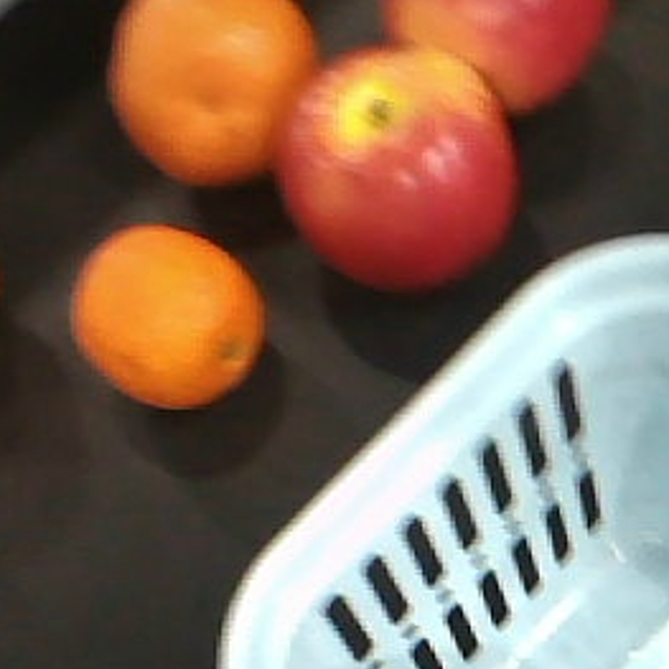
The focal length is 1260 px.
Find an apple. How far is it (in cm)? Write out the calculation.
Pixel: (398, 171)
Endpoints: (398, 47), (398, 291)
Span in the image = 291 - 47 = 244 px
Physical span ~ 9.1 cm
Distance from the camera = focal length * physical span / span in the image = 1260 * 9.1 / 244 = 47.0 cm
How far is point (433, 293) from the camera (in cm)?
53.0
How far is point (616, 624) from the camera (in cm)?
44.9
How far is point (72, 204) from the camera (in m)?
0.609
